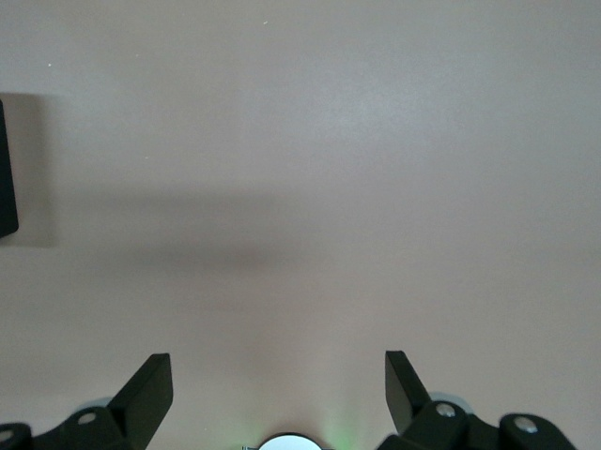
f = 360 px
Judge whether the spot at pixel [424, 327] lies more than 100 centimetres away from the camera. Write 1 for yes and 0 for no. -> 0
Is the spot at pixel [472, 127] less than 73 centimetres from the camera? Write 1 for yes and 0 for no. -> 1
Let me know whether the spot at pixel [330, 319] is farther from the camera than 31 centimetres. Write 1 for yes and 0 for no. -> 1
From this vantage point, how far off is the spot at pixel [159, 374]? Don't use digits. -> Fourteen centimetres.
How far does the camera sit from the spot at pixel [95, 202]? Don't use digits. -> Sixty-one centimetres.
How far does the spot at pixel [248, 418] lie from the point of view of this shot? Don't use digits. -> Seventy centimetres.
